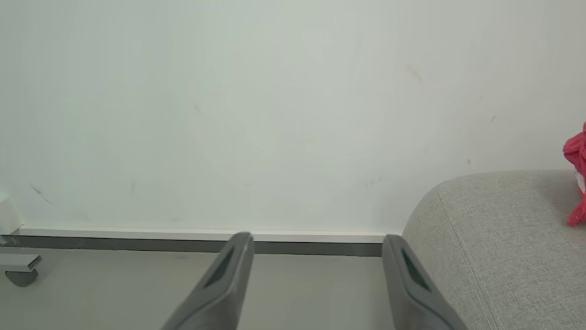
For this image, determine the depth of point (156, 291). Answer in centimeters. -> 75.3 centimeters, roughly.
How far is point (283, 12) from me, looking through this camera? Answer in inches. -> Around 24.6 inches.
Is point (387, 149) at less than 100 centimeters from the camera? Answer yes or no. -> yes
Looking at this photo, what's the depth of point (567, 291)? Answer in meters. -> Roughly 0.222 meters.
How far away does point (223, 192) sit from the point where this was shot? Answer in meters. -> Approximately 0.790 meters.
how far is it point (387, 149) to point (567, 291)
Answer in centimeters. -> 48.3 centimeters
